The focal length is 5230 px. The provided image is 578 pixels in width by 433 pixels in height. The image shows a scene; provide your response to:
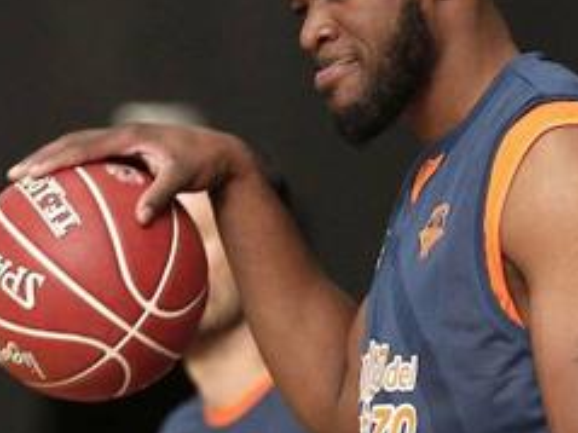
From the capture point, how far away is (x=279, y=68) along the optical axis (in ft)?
60.5

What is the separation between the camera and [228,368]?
9.33 m

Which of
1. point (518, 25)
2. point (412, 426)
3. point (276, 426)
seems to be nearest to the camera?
point (412, 426)

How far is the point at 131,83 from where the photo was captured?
18519 mm

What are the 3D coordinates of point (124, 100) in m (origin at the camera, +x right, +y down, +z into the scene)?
(-0.58, -0.41, 18.47)

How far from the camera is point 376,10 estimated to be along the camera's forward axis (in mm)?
7099

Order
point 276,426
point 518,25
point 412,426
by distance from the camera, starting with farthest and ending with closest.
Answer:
point 518,25 > point 276,426 > point 412,426

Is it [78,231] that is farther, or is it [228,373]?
[228,373]

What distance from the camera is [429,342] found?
267 inches

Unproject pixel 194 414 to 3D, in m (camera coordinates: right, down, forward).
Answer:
(-0.17, 0.36, 9.53)

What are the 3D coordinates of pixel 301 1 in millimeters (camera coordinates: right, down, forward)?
(17, -300, 7302)

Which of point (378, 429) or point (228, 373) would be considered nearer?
point (378, 429)

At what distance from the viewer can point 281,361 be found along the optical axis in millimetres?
7981

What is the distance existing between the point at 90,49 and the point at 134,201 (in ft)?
36.0

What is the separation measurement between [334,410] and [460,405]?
1.21 m

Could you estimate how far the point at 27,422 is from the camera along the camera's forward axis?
18.6 m

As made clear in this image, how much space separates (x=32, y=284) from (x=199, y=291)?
1.09 ft

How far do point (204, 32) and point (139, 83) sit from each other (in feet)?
0.97

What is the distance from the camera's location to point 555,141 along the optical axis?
654 cm

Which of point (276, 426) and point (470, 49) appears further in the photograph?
point (276, 426)

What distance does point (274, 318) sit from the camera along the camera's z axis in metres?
7.98

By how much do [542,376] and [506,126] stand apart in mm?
461

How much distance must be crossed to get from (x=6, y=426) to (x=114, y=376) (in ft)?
35.7
